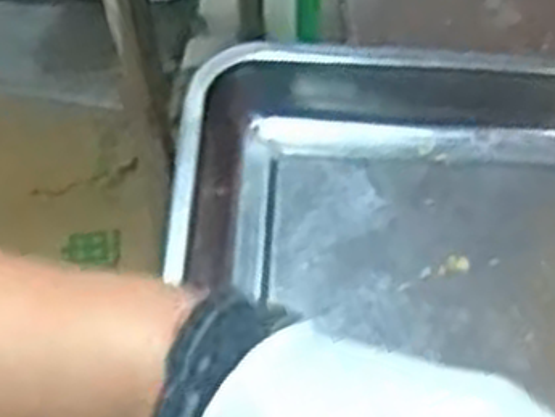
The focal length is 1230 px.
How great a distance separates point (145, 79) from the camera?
1.187 meters

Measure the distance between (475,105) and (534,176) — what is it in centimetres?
5.4

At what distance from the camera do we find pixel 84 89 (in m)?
1.216

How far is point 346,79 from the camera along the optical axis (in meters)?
0.706

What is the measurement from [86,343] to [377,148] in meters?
0.398

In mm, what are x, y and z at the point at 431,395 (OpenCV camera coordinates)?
(40, 48, 312)

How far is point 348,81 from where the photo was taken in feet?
2.316

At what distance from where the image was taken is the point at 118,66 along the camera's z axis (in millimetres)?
1197

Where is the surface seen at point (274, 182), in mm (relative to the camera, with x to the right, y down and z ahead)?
(-1, -14, 687)

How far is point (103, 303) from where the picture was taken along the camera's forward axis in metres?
0.331

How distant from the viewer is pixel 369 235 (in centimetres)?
67.4

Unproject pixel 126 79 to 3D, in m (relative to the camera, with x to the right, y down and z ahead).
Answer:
(-0.142, -0.122, 1.197)

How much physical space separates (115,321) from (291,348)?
0.048 metres

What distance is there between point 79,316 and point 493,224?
400 millimetres

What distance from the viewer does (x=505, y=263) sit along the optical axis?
2.224 ft

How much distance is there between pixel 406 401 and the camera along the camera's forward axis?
0.312 meters

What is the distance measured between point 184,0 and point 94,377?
94.3 centimetres

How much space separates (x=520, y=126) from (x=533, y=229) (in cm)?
6.4
